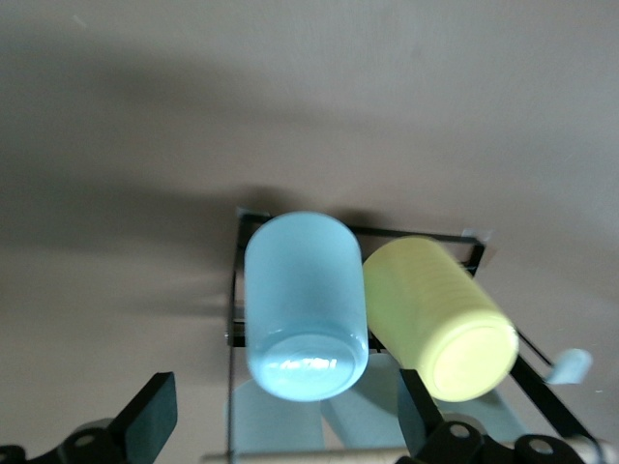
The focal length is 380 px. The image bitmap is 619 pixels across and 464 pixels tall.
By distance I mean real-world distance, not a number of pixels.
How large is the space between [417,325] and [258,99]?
189mm

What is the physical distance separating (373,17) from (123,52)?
0.561 ft

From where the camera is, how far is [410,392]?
12.8 centimetres

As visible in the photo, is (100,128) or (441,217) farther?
(441,217)

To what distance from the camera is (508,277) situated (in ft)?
1.29

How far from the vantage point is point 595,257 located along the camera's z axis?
40.5 centimetres

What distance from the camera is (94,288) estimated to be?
12.38 inches

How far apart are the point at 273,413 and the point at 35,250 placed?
223mm

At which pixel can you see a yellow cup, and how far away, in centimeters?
(440, 324), 18.9 centimeters

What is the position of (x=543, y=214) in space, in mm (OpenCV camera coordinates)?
(227, -22, 366)

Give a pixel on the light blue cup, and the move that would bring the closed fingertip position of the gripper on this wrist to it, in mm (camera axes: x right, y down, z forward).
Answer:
[305, 304], offset (7, -29, 17)

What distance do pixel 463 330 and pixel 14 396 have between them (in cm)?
40.3

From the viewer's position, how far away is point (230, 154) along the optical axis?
285mm

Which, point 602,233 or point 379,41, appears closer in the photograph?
point 379,41

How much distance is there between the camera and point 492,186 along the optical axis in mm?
341

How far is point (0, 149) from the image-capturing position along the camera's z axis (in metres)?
0.26

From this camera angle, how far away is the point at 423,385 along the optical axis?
0.13 m

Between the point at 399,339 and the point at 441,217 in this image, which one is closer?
the point at 399,339

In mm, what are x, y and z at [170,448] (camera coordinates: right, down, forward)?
(-159, 238, 417)
